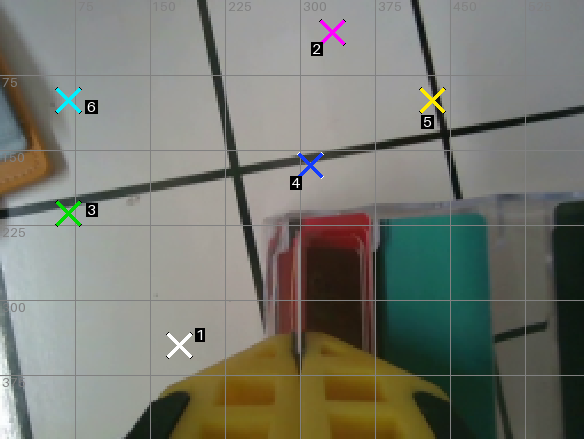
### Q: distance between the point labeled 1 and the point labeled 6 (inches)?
around 4.4 in

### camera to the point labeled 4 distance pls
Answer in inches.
around 6.3 in

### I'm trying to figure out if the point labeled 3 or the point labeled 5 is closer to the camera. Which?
the point labeled 3

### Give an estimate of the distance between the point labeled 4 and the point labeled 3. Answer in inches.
around 4.0 in

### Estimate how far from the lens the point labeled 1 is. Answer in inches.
around 5.9 in

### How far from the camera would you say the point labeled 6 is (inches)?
around 5.8 in

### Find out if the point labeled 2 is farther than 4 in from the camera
yep

